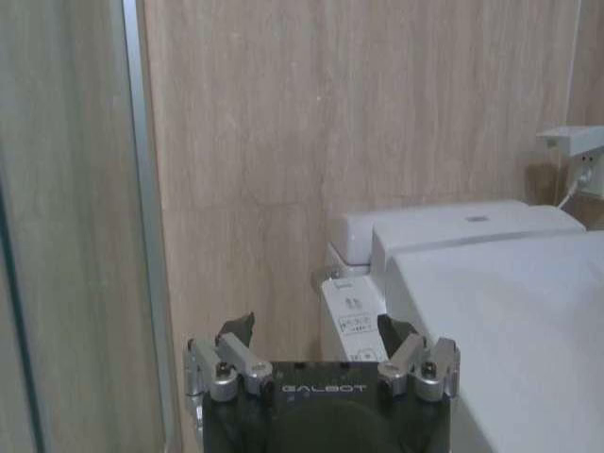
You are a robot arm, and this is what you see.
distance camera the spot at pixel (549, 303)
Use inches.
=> 15.8
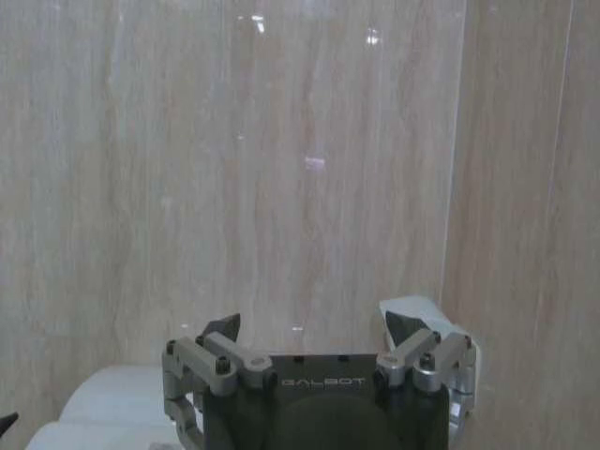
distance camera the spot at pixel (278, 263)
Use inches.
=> 24.5
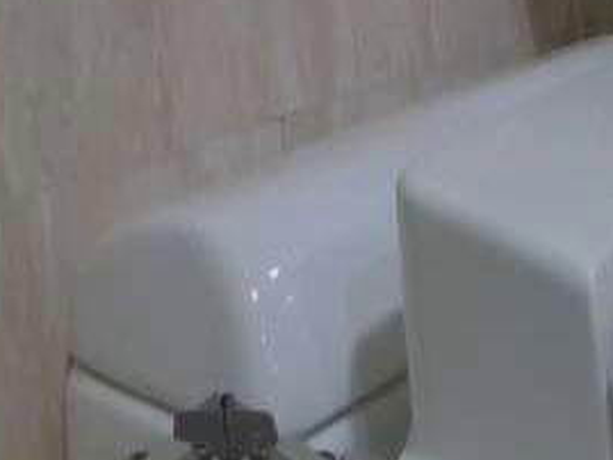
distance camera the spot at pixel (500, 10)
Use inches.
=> 28.6
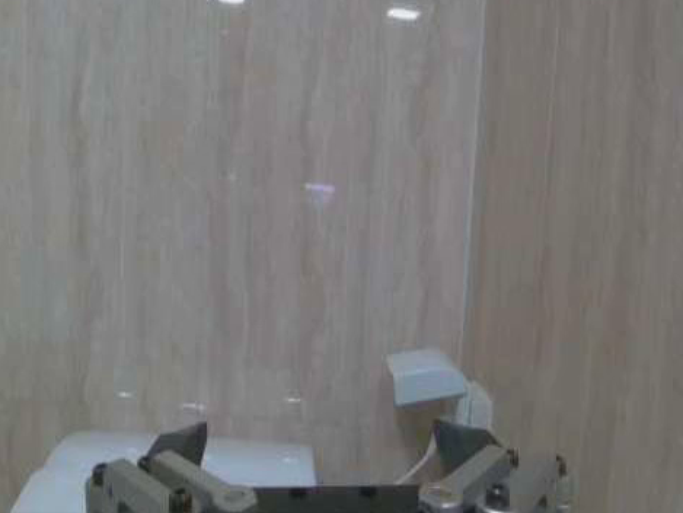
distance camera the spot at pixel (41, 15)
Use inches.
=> 31.3
